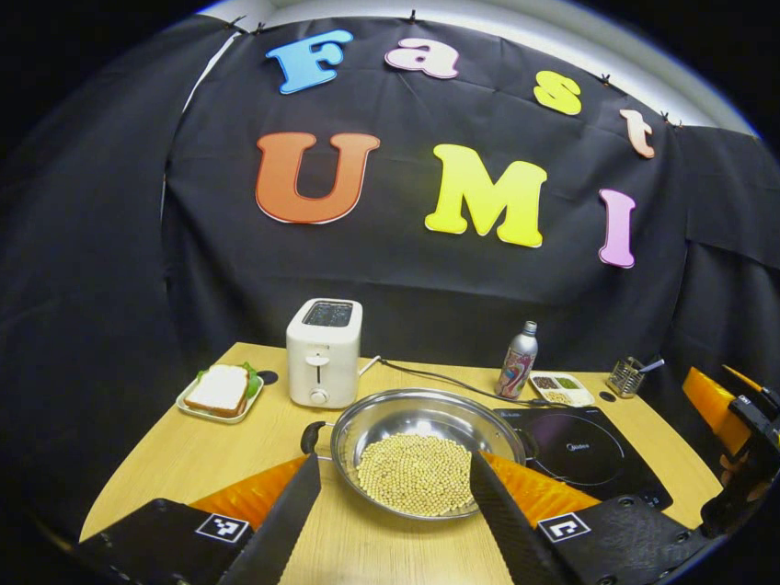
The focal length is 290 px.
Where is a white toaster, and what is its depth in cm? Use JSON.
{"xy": [324, 351], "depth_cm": 43.1}
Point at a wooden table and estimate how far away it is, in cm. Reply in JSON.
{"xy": [201, 457], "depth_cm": 30.2}
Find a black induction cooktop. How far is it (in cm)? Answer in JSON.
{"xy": [588, 448], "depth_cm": 36.5}
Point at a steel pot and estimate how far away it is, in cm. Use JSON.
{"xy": [418, 409], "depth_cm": 43.7}
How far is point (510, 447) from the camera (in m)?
0.364
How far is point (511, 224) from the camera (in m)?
0.688
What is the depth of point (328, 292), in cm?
71.1
